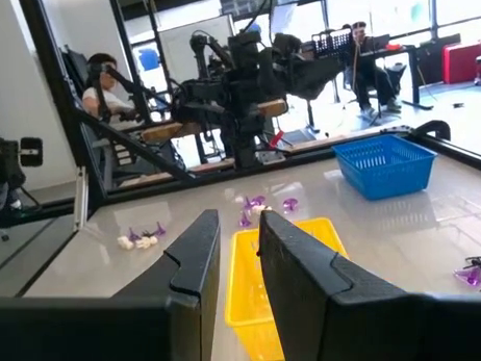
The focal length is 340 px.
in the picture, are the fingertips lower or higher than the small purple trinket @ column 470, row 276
Higher

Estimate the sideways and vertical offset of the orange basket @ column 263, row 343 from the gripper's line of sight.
Right by 2.9 centimeters, then down by 17.3 centimeters

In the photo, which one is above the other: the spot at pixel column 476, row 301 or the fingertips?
The fingertips

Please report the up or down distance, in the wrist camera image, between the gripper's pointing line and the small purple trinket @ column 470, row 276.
Down by 14.4 centimeters

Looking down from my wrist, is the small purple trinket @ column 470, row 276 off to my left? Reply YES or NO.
NO

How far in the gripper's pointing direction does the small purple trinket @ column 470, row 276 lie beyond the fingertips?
16.2 centimeters

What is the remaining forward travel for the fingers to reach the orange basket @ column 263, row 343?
11.3 centimeters

